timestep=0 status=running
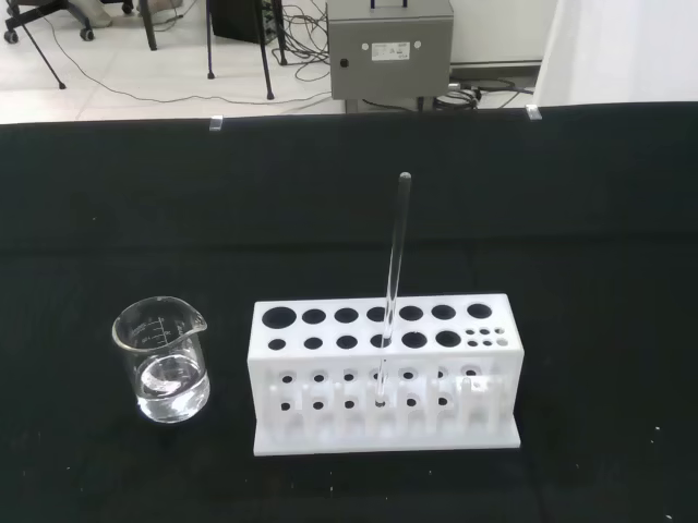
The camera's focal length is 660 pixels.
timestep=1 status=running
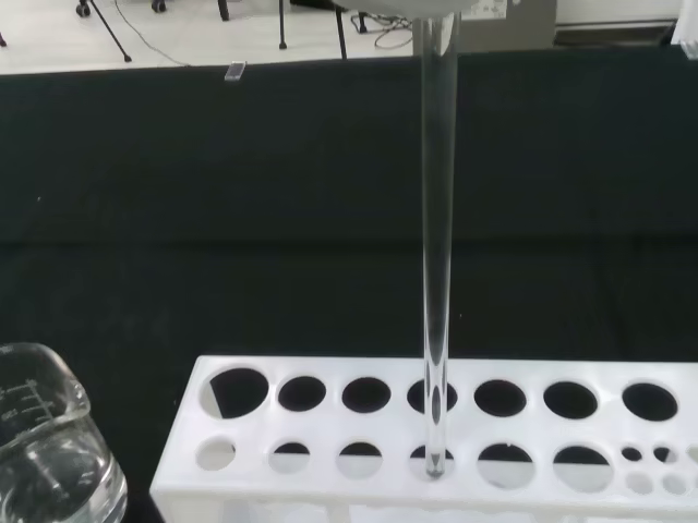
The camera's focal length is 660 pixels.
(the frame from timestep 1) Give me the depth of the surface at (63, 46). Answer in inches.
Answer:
117.3 in.
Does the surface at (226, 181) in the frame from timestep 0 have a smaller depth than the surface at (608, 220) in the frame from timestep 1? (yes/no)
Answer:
No.
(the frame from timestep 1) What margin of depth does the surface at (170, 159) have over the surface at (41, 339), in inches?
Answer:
6.7 in.
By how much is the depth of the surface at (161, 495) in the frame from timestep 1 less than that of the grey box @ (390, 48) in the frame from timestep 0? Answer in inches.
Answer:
84.5 in.
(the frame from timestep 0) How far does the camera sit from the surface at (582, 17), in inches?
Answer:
58.8 in.
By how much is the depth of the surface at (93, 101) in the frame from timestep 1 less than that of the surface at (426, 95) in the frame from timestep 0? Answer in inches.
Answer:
70.5 in.
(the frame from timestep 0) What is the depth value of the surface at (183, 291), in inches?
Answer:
29.3 in.
